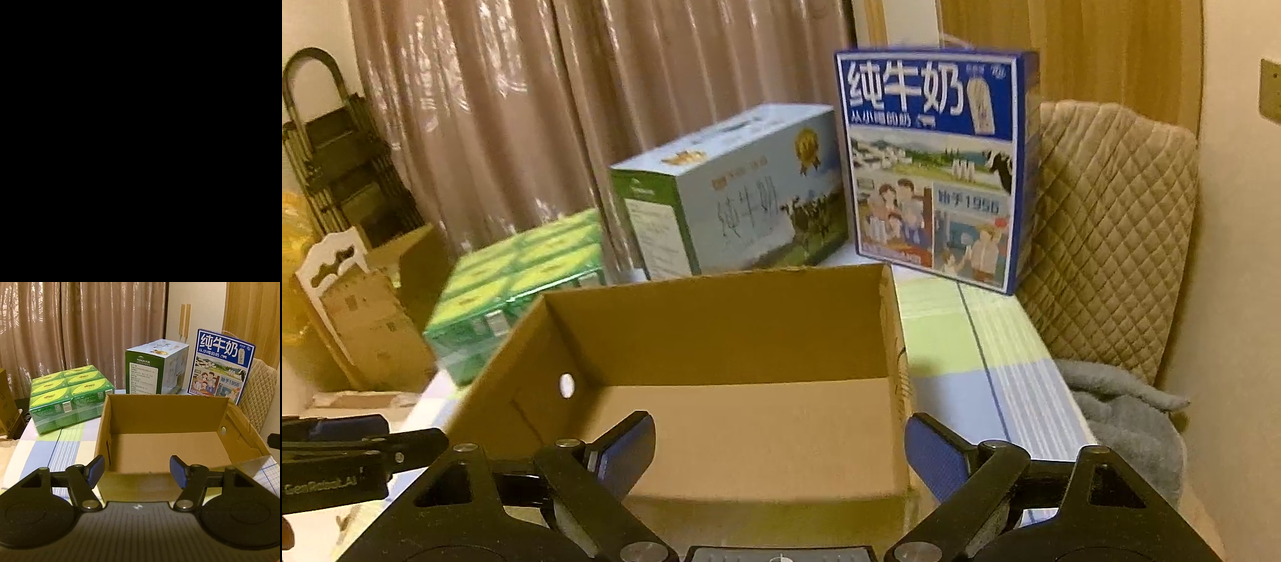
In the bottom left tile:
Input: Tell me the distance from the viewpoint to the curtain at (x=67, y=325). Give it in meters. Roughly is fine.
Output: 1.00 m
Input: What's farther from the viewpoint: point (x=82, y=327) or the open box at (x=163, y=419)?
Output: point (x=82, y=327)
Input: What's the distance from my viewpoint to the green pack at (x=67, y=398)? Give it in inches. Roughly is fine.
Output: 16 in
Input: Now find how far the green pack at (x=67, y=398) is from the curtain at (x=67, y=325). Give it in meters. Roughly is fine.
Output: 0.98 m
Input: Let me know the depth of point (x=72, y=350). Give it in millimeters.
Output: 1166 mm
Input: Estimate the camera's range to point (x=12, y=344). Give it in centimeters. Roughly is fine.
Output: 102 cm
